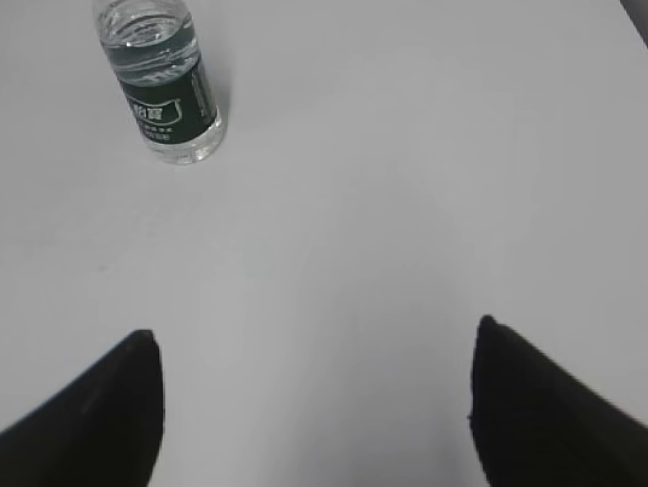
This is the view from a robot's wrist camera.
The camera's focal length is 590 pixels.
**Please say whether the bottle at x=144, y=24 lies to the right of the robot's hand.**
No.

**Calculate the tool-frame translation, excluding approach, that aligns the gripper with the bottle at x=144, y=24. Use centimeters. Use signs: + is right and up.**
(-9.8, 4.2)

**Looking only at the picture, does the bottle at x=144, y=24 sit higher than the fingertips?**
Yes.

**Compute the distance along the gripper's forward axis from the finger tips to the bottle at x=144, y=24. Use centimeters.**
28.0

